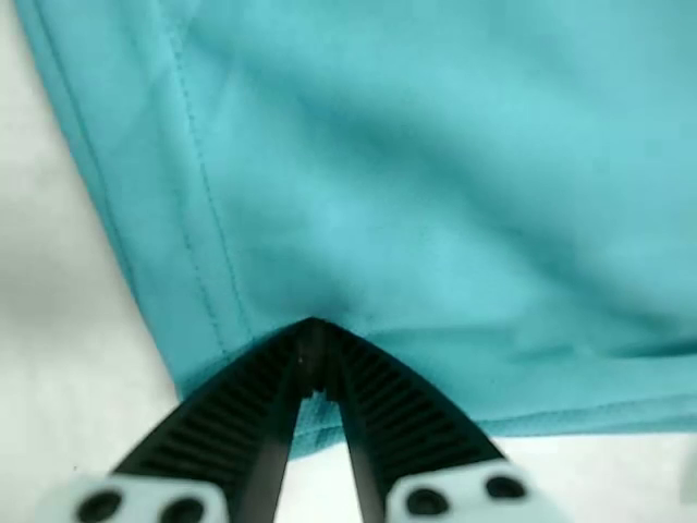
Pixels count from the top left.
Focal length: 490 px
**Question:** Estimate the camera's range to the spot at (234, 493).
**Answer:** 7.9 centimeters

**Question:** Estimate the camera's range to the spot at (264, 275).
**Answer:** 11.5 centimeters

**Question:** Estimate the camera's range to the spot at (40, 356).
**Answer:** 12.1 centimeters

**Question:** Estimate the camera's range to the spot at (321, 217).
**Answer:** 11.2 centimeters

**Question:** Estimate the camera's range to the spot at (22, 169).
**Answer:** 10.3 centimeters

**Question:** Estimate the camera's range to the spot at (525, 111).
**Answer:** 10.8 centimeters

